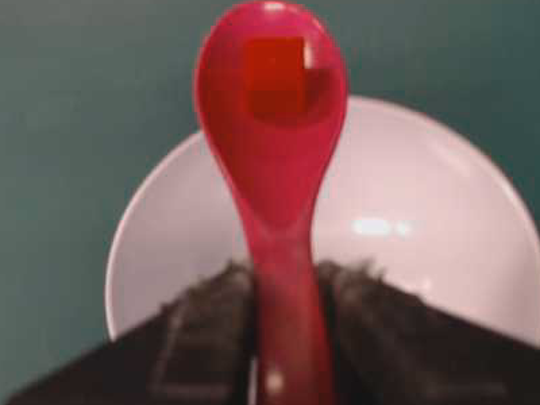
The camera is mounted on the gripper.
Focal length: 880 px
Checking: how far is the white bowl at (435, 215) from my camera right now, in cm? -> 35.0 centimeters
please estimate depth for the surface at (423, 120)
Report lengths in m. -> 0.336 meters
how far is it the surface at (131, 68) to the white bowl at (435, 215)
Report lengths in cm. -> 17.7 centimeters
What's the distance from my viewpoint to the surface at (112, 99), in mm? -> 430 millimeters
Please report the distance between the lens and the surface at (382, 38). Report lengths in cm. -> 44.4 centimeters
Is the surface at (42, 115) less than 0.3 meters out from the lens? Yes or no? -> No
